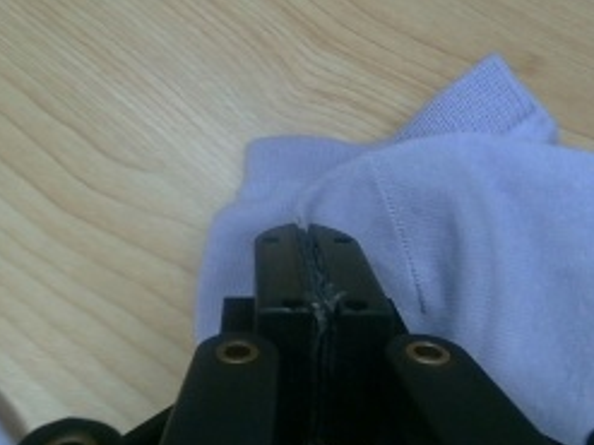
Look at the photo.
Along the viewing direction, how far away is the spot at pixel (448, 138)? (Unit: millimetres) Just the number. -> 112
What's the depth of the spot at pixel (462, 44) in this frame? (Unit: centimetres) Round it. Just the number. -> 16
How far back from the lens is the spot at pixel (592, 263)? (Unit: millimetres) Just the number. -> 101
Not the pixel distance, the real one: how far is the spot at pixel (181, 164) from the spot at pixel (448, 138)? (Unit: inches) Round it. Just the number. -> 3
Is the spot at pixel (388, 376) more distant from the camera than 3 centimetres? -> yep
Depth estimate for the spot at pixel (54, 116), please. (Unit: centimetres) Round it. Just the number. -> 14
